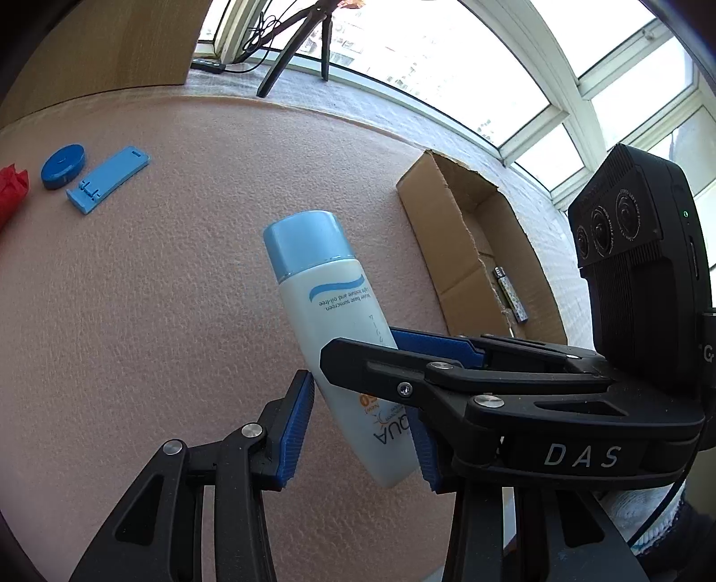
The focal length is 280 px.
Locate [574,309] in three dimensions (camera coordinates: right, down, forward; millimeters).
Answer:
(609, 12, 603)

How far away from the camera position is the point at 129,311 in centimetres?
12.5

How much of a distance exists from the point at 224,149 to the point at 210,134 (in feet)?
0.104

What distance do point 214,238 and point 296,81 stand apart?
37.4cm

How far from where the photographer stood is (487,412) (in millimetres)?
55

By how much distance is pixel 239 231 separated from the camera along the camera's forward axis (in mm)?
188

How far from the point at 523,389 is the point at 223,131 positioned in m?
0.317

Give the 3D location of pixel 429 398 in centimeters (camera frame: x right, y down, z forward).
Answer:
(2.1, 2.8, 7.8)

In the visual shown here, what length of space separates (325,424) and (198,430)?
8.1 centimetres

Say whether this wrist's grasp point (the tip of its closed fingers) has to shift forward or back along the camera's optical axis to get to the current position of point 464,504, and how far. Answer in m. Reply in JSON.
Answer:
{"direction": "back", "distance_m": 0.080}

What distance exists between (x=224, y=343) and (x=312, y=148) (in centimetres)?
23.6

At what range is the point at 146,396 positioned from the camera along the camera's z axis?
4.51 inches

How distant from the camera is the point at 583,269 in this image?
0.110 m

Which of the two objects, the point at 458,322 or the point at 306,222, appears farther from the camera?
the point at 458,322

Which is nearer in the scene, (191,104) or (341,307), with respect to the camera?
(341,307)

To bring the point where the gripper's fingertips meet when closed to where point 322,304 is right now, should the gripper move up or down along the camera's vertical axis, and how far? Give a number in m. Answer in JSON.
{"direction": "up", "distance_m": 0.035}

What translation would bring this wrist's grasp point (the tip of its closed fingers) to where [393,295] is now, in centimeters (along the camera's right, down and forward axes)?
(3.0, -4.4, 11.0)

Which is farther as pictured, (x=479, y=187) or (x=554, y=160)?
(x=554, y=160)

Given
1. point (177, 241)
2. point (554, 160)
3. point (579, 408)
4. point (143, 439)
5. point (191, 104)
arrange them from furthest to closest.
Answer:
point (554, 160) → point (191, 104) → point (177, 241) → point (143, 439) → point (579, 408)

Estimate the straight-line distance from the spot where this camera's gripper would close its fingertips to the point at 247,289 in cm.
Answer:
9.8

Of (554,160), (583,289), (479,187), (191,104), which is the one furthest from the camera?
(554,160)

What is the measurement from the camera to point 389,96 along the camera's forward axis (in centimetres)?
48.3

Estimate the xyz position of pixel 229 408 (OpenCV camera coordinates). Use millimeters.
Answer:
(-75, 60, 139)

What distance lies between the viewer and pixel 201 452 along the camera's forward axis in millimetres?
69

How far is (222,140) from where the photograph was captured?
0.213m

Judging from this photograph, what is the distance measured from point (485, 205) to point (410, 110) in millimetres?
358

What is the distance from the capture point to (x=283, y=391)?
16.0cm
